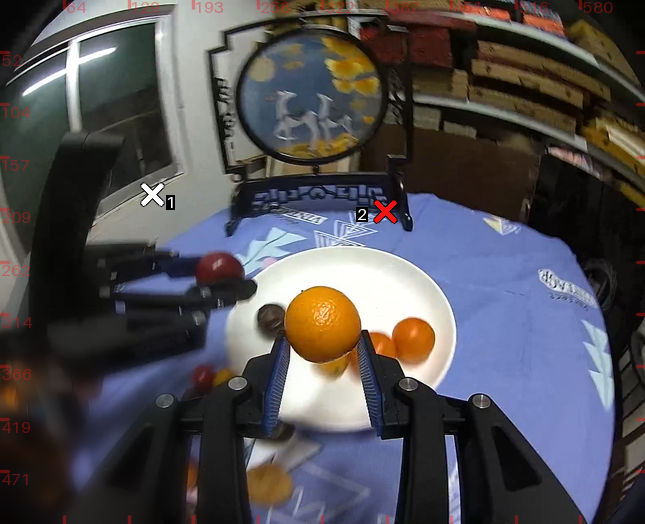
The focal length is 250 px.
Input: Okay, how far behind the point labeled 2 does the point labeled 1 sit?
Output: 19.6 inches
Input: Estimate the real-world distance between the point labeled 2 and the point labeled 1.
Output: 46.7 inches
